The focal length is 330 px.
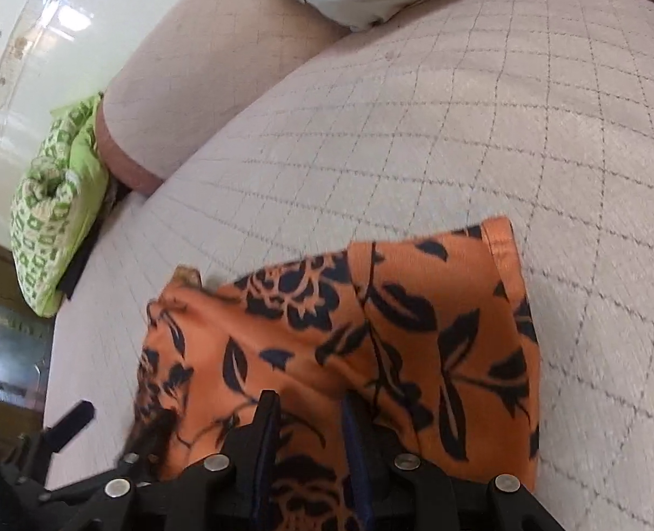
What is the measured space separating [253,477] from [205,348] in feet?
0.31

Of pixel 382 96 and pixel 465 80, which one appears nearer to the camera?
pixel 465 80

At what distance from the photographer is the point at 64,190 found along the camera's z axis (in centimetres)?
46.7

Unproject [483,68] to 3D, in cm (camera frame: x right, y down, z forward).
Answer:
(11.3, -14.6, 19.2)

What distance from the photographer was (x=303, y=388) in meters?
0.11

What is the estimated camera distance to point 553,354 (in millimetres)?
104

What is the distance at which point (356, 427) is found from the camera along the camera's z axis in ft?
0.28

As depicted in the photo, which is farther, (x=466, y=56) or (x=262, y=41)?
(x=262, y=41)

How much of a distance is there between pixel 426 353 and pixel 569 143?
13.8cm

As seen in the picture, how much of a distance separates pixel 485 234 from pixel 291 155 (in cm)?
19.9

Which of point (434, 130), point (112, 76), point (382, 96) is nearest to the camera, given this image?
point (434, 130)

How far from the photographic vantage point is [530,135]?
0.15 metres

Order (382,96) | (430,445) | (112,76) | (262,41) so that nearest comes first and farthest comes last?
(430,445) < (382,96) < (262,41) < (112,76)

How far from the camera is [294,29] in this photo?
38.2 cm

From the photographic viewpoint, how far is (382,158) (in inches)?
8.31

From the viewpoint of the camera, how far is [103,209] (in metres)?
0.62

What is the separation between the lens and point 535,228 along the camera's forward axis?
0.428ft

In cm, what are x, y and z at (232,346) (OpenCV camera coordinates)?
(-4.1, 3.5, 14.0)

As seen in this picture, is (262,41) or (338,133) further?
(262,41)

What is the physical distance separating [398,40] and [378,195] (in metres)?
0.21

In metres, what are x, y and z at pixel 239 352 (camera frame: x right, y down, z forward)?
(-0.037, 0.037, 0.135)
